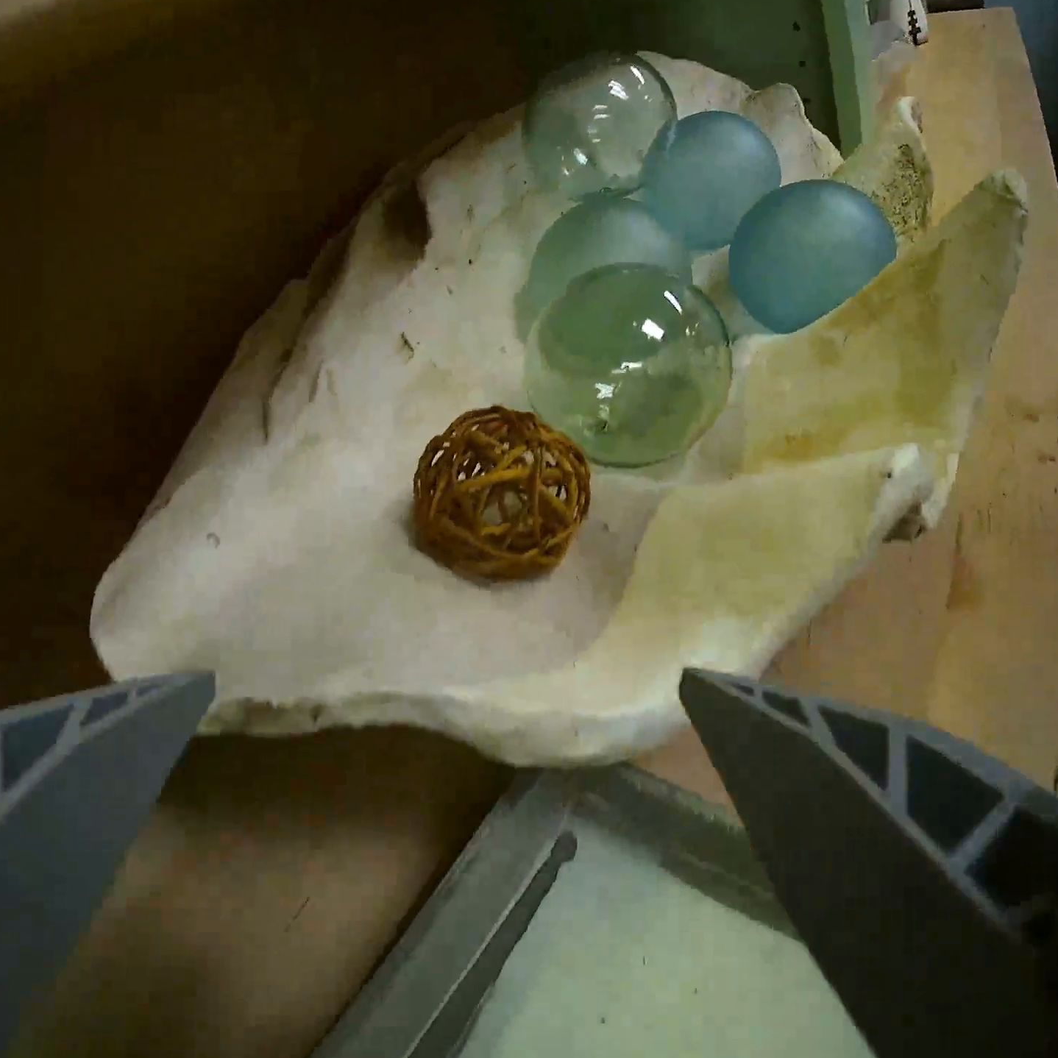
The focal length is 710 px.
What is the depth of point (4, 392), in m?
0.35
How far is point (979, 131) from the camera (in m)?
0.69
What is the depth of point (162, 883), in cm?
35.4
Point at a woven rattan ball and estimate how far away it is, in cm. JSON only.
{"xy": [499, 482], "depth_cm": 28.8}
